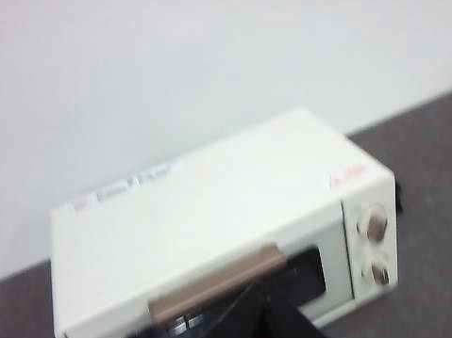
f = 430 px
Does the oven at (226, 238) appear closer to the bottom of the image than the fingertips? no
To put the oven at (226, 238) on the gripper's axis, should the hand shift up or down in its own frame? down
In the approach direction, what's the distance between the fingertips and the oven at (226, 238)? ~11.1 in
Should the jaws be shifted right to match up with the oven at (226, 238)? no
